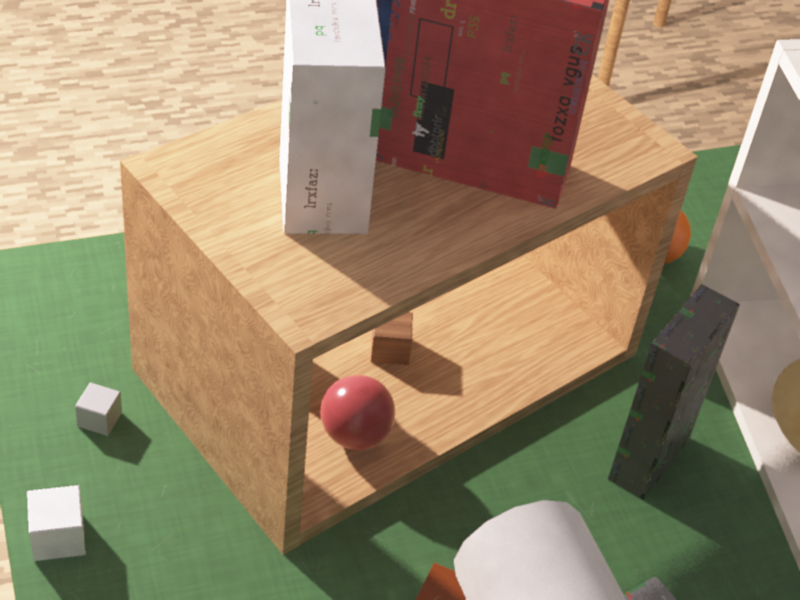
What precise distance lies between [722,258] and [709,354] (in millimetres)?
231

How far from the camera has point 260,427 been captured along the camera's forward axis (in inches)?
45.70

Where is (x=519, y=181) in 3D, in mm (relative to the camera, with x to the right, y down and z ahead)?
(97, -97, 1178)

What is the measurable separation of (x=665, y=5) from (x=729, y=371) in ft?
6.750

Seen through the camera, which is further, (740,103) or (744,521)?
(740,103)

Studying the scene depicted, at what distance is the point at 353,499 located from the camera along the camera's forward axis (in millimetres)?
1260

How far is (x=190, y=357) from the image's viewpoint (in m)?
1.226

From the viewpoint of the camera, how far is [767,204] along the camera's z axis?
1.349 m

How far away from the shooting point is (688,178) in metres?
1.268

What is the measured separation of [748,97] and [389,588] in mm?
2234

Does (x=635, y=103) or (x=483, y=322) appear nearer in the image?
(x=483, y=322)

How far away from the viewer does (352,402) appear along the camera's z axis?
1255 mm

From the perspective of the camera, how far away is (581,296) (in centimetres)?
144.1

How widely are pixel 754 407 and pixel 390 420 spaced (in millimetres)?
366

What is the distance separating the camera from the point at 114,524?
1.240m

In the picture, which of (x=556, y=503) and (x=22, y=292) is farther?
(x=22, y=292)

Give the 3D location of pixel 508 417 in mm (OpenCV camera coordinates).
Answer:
(101, 109, 1345)
